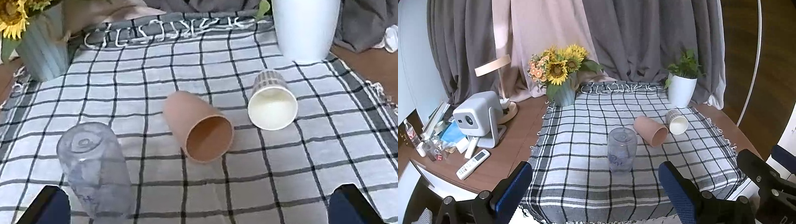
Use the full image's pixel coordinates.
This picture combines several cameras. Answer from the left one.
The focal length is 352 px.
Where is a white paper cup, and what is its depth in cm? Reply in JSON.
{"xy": [271, 100], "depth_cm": 51.0}
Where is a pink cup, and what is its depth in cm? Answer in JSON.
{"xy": [199, 126], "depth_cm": 49.2}
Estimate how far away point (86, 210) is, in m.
0.392
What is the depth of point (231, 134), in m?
0.479
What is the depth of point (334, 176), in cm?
42.9
